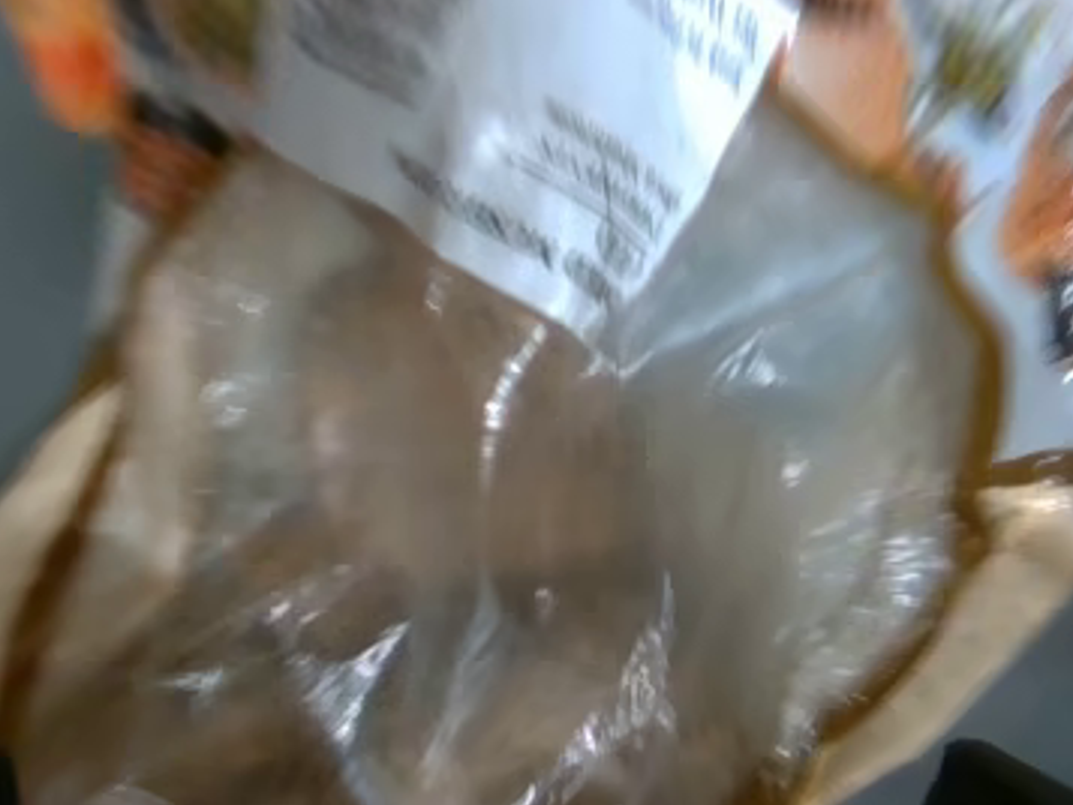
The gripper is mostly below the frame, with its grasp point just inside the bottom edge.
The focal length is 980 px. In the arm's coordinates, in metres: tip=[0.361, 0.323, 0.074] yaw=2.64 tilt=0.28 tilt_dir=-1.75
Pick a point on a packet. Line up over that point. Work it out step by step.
Packet: at (494, 584)
Going straight down, the gripper lands at: (490, 618)
Offset right in the image ≈ 0.001 m
Offset up in the image ≈ 0.005 m
Image right, in the arm's axes = (cos(yaw), sin(yaw)) = (cos(2.64), sin(2.64)) = (-0.877, 0.481)
Image up, in the arm's axes = (-sin(yaw), cos(yaw)) = (-0.481, -0.877)
Move = offset right * image right + offset up * image up = 0.001 * (-0.877, 0.481) + 0.005 * (-0.481, -0.877) = (-0.003, -0.004) m
Goal = tip + move = (0.361, 0.323) + (-0.003, -0.004) = (0.358, 0.319) m
Length of the move = sqrt((-0.003)^2 + (-0.004)^2) = 0.005 m
Already lined up (within 0.02 m)? 0.005 < 0.02, so yes
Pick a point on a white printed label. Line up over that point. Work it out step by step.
White printed label: at (524, 73)
Going straight down, the gripper lands at: (490, 618)
Offset right in the image ≈ 0.004 m
Offset up in the image ≈ 0.072 m
Image right, in the arm's axes = (cos(yaw), sin(yaw)) = (cos(2.64), sin(2.64)) = (-0.877, 0.481)
Image up, in the arm's axes = (-sin(yaw), cos(yaw)) = (-0.481, -0.877)
Move = offset right * image right + offset up * image up = 0.004 * (-0.877, 0.481) + 0.072 * (-0.481, -0.877) = (-0.038, -0.061) m
Goal = tip + move = (0.361, 0.323) + (-0.038, -0.061) = (0.323, 0.262) m
Length of the move = sqrt((-0.038)^2 + (-0.061)^2) = 0.072 m
Already lined up (within 0.02 m)? 0.072 >= 0.02, so no
